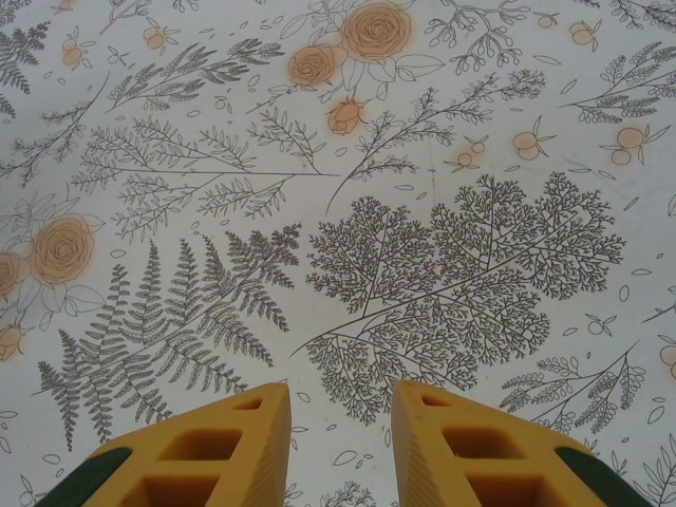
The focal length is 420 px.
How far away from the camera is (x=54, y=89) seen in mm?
261

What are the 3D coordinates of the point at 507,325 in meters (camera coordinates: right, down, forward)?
(0.076, 0.033, 0.186)

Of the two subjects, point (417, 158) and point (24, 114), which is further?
point (24, 114)

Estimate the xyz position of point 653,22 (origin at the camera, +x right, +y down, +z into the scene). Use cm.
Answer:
(15.8, -11.6, 20.9)

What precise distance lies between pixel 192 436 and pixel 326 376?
0.415 feet

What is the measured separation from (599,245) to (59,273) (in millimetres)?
277

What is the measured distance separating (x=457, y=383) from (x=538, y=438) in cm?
12.2

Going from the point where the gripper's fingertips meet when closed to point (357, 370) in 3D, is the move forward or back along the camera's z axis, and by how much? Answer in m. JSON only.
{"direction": "forward", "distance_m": 0.098}

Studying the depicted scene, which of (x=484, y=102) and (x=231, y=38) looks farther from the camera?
(x=231, y=38)

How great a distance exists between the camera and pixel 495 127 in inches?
8.23

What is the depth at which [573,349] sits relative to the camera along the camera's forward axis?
18.0 cm

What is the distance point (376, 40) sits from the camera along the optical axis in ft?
0.761

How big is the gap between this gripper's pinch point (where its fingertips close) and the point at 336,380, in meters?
0.102

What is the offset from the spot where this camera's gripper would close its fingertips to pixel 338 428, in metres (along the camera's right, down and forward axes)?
(-0.001, 0.045, 0.094)

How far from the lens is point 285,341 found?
0.658ft

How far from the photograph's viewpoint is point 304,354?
0.648 ft

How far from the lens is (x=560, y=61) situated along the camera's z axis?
0.212 m

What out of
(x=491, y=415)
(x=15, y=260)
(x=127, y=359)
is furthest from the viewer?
(x=15, y=260)

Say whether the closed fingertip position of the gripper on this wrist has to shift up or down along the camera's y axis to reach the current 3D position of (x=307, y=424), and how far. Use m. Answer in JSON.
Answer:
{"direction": "down", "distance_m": 0.044}

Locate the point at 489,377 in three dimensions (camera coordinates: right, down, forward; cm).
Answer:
(6.6, 5.5, 18.2)

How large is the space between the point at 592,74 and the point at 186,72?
0.732ft

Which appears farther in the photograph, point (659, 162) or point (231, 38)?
point (231, 38)

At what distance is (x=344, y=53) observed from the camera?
0.233 m

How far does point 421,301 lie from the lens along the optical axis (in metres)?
0.195

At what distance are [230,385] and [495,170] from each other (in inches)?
6.53

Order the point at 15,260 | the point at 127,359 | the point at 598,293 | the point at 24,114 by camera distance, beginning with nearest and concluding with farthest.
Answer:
the point at 598,293
the point at 127,359
the point at 15,260
the point at 24,114

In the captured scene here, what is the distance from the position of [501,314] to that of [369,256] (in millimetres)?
66
